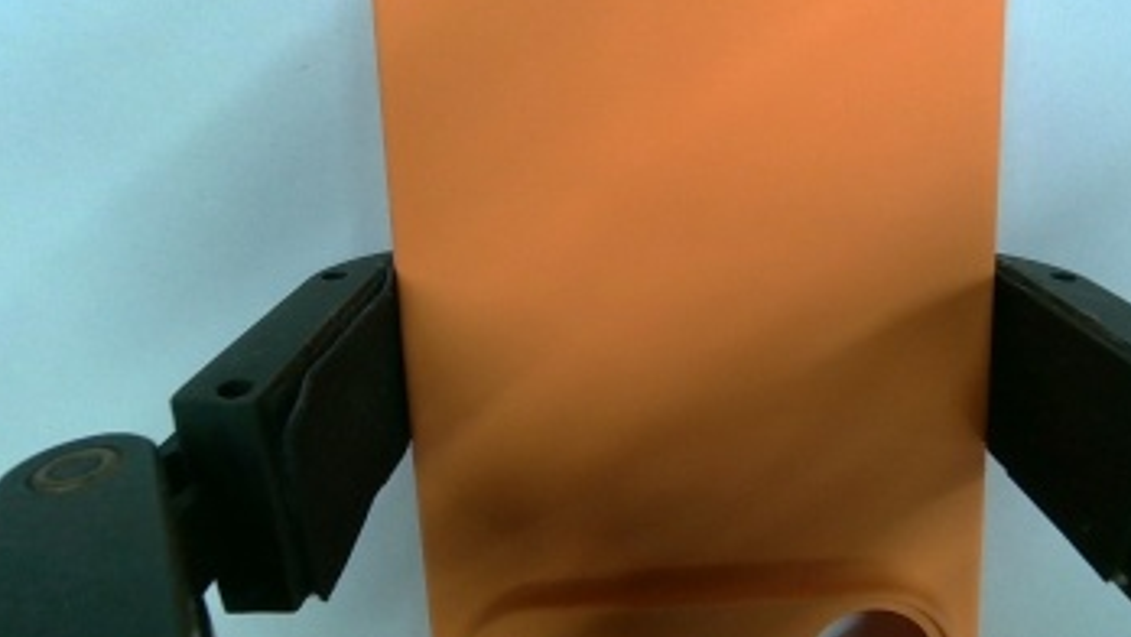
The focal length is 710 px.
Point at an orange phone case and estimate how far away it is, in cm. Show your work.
Location: (690, 82)
Opposite edges: (401, 295), (989, 295)
Span in the image = 989 - 401 = 588 px
Actual span ≈ 7.0 cm
Distance = focal length × actual span / span in the image = 710 × 7.0 / 588 = 8.5 cm
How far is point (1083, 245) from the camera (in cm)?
10.1
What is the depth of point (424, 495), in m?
0.088
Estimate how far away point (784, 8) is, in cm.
7.8
